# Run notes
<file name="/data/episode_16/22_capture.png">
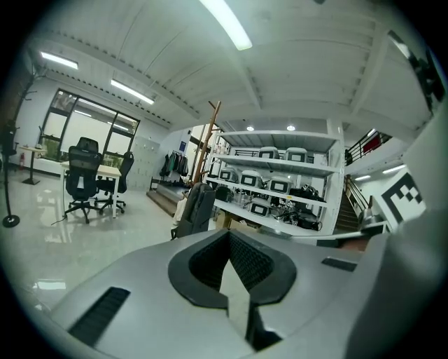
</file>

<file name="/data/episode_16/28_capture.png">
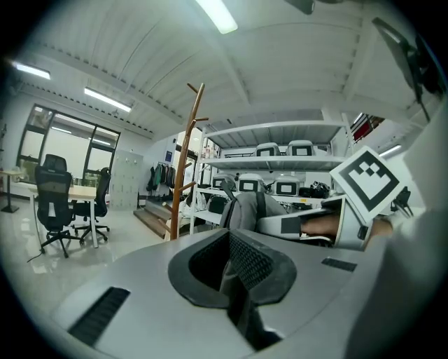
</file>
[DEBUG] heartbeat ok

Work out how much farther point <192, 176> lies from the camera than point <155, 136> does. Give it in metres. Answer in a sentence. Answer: In this image, point <192, 176> is behind point <155, 136> by roughly 2.42 m.
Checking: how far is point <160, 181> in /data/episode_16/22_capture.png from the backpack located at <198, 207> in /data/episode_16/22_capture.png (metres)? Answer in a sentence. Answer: Point <160, 181> in /data/episode_16/22_capture.png and the backpack located at <198, 207> in /data/episode_16/22_capture.png sit about 4.15 m from each other.
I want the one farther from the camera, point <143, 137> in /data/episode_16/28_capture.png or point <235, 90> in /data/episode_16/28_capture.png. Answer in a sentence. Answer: Of point <143, 137> in /data/episode_16/28_capture.png and point <235, 90> in /data/episode_16/28_capture.png, the more remote from the camera is point <143, 137> in /data/episode_16/28_capture.png.
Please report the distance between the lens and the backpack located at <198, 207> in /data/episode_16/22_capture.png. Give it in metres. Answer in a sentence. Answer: The z-distance from the camera to the backpack located at <198, 207> in /data/episode_16/22_capture.png is 0.64 m.
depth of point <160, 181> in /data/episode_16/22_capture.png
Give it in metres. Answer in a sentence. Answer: The estimated depth of point <160, 181> in /data/episode_16/22_capture.png from the camera is 3.96 m.
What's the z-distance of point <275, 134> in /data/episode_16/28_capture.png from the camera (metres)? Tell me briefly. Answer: Point <275, 134> in /data/episode_16/28_capture.png is at a depth of 1.29 m.
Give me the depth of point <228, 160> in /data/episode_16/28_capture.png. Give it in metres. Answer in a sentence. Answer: From the look of it, point <228, 160> in /data/episode_16/28_capture.png is 1.28 m from the camera.
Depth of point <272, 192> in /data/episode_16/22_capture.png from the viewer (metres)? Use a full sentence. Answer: The distance between the camera and point <272, 192> in /data/episode_16/22_capture.png comes out to 1.25 m.
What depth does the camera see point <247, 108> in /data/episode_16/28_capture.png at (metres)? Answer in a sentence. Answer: The picture puts point <247, 108> in /data/episode_16/28_capture.png at a depth of 1.85 m.
